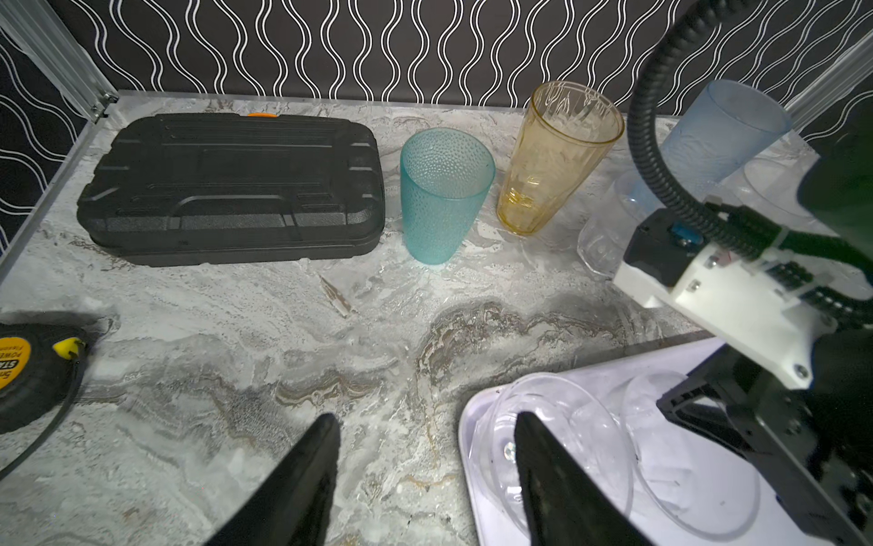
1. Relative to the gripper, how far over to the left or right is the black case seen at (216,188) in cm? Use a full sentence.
With respect to the gripper tips, the lateral displacement of the black case is 18.6 cm to the left.
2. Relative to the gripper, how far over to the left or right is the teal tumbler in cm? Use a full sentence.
With respect to the gripper tips, the lateral displacement of the teal tumbler is 1.6 cm to the right.
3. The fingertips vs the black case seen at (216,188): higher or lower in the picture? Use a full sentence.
In the picture, the fingertips appear lower than the black case seen at (216,188).
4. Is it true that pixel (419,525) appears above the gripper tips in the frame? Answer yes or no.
No.
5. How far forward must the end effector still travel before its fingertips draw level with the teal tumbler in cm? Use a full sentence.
The axial distance from the jaws to the teal tumbler is 23.1 cm.
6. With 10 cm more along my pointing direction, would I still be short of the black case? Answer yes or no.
yes
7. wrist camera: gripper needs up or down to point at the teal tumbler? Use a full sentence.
To point right at the teal tumbler, the image-frame shift for the gripper is up.
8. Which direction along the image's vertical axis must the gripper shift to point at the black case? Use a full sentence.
Per the wrist feed, pointing the jaws at the black case needs a move up.
